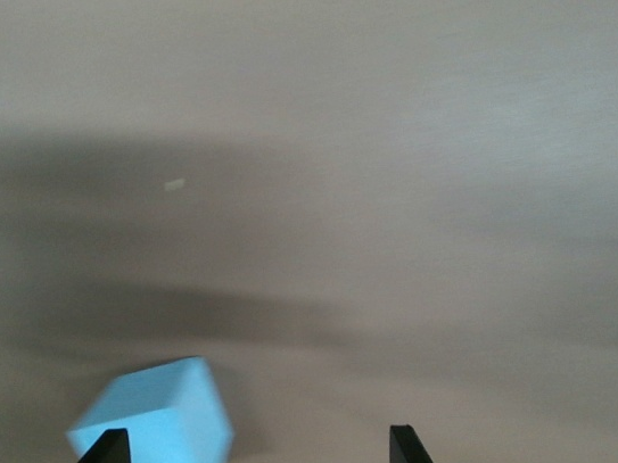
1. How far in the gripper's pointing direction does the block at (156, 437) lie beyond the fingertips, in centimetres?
Projected onto the approach axis, the distance from the fingertips to the block at (156, 437) comes to 5.0 cm.
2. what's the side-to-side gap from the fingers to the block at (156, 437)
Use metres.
Lining my fingers up with the block at (156, 437) takes a sideways move of 0.054 m left.
